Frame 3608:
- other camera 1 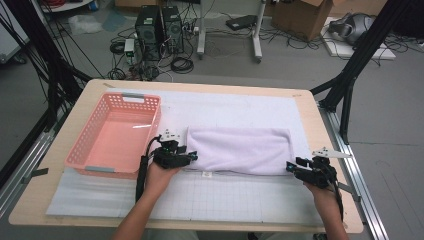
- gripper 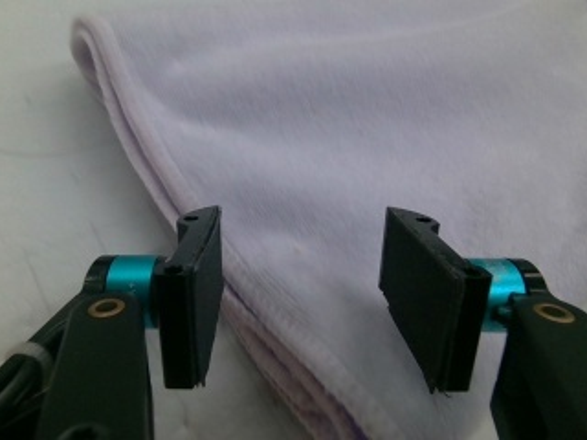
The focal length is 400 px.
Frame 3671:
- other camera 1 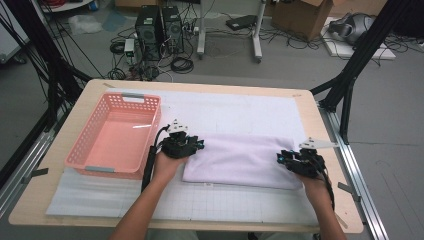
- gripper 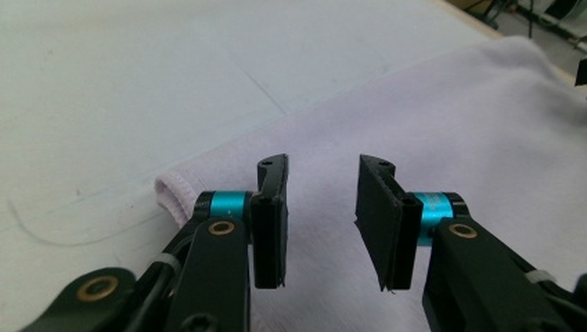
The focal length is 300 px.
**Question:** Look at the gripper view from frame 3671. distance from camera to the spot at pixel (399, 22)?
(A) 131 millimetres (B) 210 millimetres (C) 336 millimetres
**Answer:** C

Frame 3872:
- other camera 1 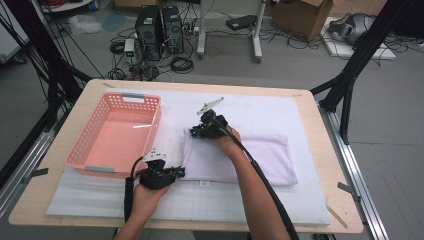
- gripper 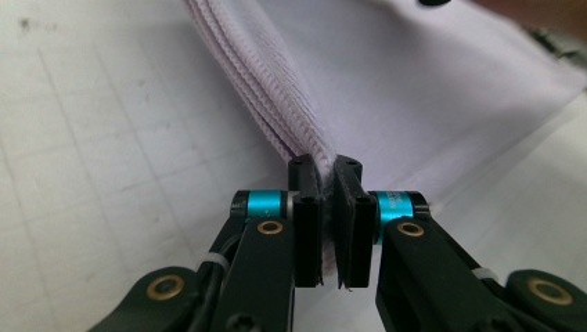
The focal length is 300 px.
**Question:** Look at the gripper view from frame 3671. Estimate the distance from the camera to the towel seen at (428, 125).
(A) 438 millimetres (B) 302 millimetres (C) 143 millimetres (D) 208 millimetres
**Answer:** D

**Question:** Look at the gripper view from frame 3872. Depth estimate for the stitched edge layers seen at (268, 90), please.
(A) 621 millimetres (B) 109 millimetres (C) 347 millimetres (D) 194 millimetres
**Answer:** B

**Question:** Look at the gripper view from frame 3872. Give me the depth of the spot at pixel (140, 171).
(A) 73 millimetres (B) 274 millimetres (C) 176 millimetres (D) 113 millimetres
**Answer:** D

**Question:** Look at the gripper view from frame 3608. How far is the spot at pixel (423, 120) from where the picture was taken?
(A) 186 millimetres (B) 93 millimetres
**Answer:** A

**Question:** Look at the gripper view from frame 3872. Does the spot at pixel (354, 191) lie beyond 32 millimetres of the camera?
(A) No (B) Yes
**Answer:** B

